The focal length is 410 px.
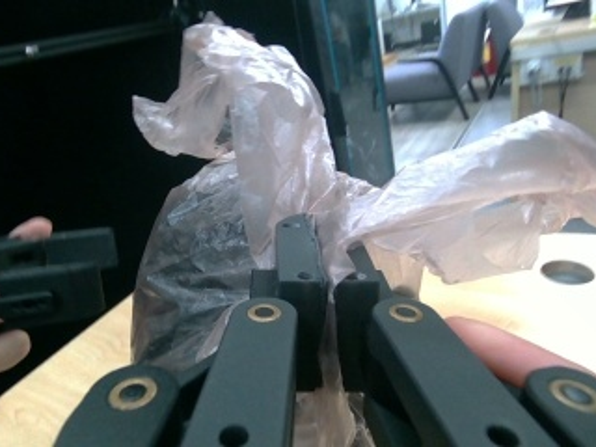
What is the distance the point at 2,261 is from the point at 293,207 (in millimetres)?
189

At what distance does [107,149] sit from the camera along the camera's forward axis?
1184 millimetres

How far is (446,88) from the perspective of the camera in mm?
3257

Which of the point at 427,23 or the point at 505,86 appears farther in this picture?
the point at 427,23

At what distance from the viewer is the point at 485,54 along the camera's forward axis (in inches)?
139.80

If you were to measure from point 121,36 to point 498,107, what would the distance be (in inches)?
118.76

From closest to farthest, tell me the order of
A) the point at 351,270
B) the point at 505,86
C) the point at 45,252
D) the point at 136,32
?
the point at 351,270, the point at 45,252, the point at 136,32, the point at 505,86

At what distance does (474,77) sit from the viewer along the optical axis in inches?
143.52

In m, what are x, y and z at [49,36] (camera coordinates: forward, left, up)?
(0.959, 0.612, 0.461)

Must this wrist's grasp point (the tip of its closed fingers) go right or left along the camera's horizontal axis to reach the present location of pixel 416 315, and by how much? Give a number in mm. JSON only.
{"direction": "right", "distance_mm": 18}

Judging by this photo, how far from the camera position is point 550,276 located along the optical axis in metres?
0.462

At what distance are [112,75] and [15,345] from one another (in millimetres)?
1149

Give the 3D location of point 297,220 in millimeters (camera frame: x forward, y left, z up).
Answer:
(112, 0, 1)

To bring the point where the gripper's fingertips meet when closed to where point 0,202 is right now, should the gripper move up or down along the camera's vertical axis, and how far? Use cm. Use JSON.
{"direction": "up", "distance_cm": 6.2}

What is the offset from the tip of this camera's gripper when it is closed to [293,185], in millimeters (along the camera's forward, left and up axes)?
(15, 5, 21)

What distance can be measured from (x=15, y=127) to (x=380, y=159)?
1608mm

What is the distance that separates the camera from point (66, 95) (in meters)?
1.067

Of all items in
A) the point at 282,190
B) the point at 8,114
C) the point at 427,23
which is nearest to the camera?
the point at 282,190

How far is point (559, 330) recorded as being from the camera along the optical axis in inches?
15.41

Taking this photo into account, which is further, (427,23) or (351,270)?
(427,23)

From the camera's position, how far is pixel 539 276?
18.33 inches

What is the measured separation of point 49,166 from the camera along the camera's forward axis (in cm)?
105.6

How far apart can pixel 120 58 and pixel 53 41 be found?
23.9cm

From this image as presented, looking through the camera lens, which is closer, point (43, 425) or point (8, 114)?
point (43, 425)

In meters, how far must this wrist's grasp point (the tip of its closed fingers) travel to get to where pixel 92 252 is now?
0.185

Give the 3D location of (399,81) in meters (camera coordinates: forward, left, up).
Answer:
(3.400, -0.839, 1.183)

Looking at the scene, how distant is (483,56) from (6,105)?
360.4 cm
